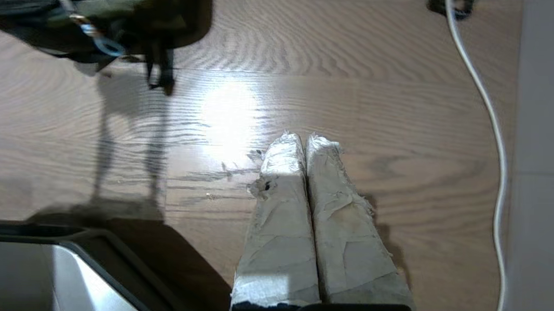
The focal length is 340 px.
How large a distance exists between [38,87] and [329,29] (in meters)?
0.52

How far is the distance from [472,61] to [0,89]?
2.726 ft

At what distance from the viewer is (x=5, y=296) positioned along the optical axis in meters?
0.37

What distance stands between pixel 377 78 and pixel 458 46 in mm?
148

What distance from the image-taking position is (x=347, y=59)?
0.59 metres

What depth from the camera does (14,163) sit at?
59.3 cm

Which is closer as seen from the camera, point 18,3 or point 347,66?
point 18,3

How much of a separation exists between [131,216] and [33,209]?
0.587 feet

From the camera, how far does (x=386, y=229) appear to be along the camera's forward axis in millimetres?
581

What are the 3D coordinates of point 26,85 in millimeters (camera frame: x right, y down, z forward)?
(-445, -124, 593)

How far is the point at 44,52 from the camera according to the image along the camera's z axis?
1.870ft

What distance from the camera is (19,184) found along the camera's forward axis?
593mm

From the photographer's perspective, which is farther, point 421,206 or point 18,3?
point 421,206

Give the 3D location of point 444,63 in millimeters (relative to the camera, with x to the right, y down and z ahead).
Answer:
(288, -159, 585)

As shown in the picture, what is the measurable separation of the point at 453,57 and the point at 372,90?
152 millimetres

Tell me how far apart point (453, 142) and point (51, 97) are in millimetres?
708

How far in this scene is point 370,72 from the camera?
585 mm

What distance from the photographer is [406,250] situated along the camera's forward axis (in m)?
0.58

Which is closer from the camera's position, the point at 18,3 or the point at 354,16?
the point at 18,3

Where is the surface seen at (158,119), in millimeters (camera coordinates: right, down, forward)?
(-208, -63, 589)

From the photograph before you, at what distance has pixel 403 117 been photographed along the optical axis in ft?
1.91
